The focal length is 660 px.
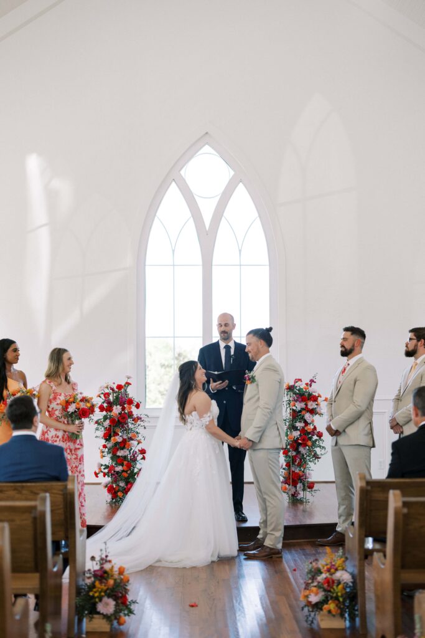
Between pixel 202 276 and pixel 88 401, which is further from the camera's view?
pixel 202 276

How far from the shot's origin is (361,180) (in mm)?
8375

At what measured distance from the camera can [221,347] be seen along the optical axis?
6453mm

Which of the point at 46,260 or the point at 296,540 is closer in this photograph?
the point at 296,540

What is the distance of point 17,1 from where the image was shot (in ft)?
26.7

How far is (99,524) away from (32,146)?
4.88 m

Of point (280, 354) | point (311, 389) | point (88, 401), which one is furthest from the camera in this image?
point (280, 354)

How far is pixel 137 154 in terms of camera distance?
831 centimetres

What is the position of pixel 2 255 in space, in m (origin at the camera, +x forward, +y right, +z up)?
(8.23, -2.63, 0.79)

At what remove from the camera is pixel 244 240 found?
8.60 meters

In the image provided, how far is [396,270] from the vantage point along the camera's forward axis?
8.34 m

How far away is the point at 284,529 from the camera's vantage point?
573 cm

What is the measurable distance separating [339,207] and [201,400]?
4048mm

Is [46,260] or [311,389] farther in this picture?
[46,260]

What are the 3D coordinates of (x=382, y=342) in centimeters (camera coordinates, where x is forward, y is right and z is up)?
(825, 214, -30)

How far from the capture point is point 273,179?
8391 millimetres

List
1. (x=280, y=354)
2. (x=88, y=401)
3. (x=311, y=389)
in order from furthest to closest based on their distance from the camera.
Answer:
(x=280, y=354)
(x=311, y=389)
(x=88, y=401)

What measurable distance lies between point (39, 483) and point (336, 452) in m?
2.70

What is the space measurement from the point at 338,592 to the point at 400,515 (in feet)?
3.14

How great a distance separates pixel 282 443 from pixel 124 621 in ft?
6.59

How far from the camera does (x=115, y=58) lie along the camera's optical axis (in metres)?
8.34

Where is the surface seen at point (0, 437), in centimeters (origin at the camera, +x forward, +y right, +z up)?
(540, -175, -98)

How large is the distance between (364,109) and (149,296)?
366cm
